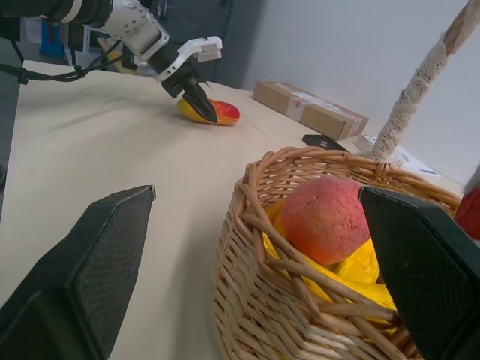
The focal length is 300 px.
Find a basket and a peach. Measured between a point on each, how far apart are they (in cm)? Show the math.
Basket: at (267, 315), depth ≈ 14.0 cm
Peach: at (325, 225), depth ≈ 18.4 cm
Gap in the image plane ≈ 5.4 cm
Depth gap = 18.4 - 14.0 = 4.4 cm
Distance = sqrt(gap in the image plane^2 + depth gap^2) = sqrt(5.4^2 + 4.4^2) = 7.0 cm
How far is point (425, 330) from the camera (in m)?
0.067
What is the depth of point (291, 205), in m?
0.200
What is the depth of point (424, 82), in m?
0.238
